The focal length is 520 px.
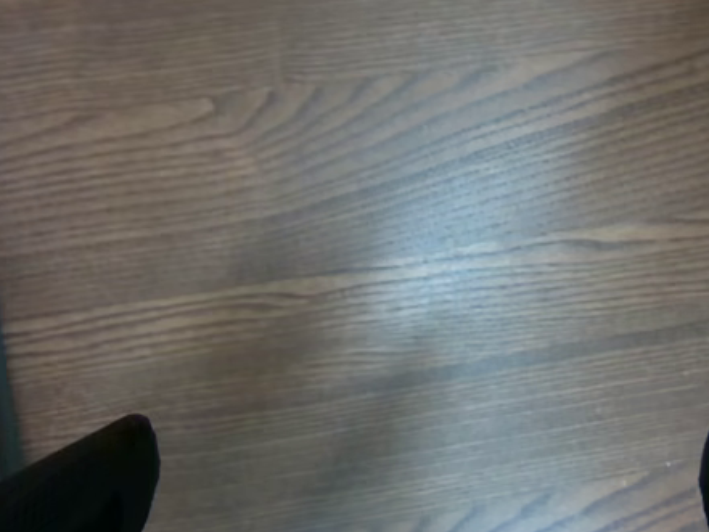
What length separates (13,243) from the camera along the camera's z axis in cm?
35.0

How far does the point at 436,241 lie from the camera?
0.337 meters

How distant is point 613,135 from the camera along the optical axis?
0.335 metres

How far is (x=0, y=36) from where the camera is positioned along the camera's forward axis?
0.359m

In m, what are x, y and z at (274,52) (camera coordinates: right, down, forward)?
(-0.051, -0.140, 0.350)

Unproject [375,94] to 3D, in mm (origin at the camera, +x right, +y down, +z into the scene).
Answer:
(15, -113, 345)

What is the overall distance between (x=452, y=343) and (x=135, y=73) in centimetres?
26.8

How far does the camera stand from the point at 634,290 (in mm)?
328

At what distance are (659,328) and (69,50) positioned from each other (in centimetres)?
42.5

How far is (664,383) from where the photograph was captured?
32.3 cm

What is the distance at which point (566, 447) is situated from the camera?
32.5 cm

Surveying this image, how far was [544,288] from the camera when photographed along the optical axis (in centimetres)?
33.1

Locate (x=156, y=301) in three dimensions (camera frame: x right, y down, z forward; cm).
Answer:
(-12.1, 2.2, 34.4)

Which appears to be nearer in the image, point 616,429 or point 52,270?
point 616,429

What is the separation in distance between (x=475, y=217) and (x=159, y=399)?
22.9 cm

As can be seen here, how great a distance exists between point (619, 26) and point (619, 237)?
0.148 m

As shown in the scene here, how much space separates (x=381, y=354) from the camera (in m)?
0.334

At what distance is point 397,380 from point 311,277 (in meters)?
0.086

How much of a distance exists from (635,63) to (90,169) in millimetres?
368
